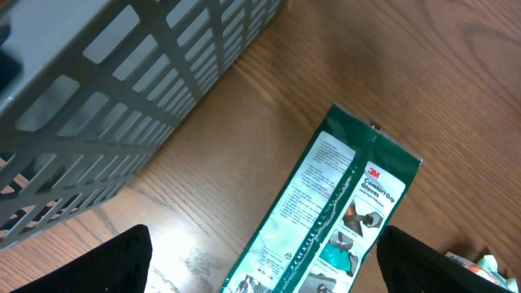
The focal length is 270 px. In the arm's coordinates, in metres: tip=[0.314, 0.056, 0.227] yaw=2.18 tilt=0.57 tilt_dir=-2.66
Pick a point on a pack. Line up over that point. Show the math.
Pack: at (326, 212)
Where the gripper would land: (246, 194)
Gap right in the picture: about 0.098 m
Gap up in the picture: about -0.021 m
Picture right, in the arm's axes = (cos(yaw), sin(yaw)) = (cos(2.18), sin(2.18)) = (-0.572, 0.820)
Picture up, in the arm's axes = (-sin(yaw), cos(yaw)) = (-0.820, -0.572)
Move = gap right * picture right + gap up * picture up = 0.098 * (-0.572, 0.820) + (-0.021) * (-0.820, -0.572) = (-0.039, 0.092) m
Goal = tip + move = (0.314, 0.056) + (-0.039, 0.092) = (0.275, 0.148) m
Distance to move = sqrt((-0.039)^2 + 0.092^2) = 0.100 m
Lined up already (within 0.02 m)? 0.100 >= 0.02, so no
